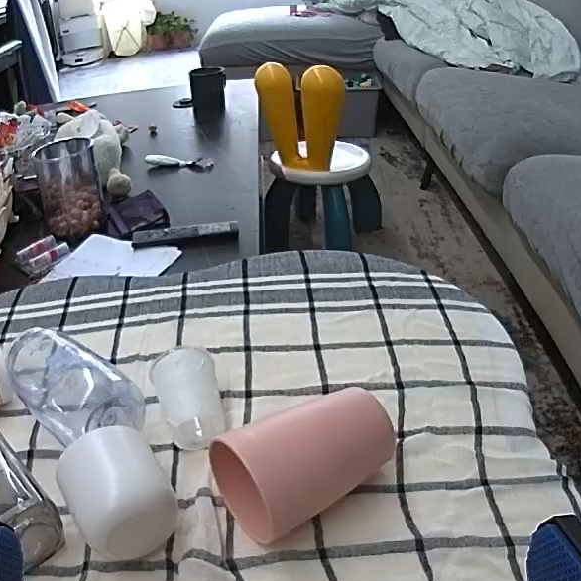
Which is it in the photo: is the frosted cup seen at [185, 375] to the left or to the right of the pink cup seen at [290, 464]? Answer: Left
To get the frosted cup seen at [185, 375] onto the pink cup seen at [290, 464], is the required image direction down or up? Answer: Down
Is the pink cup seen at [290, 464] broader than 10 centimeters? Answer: No
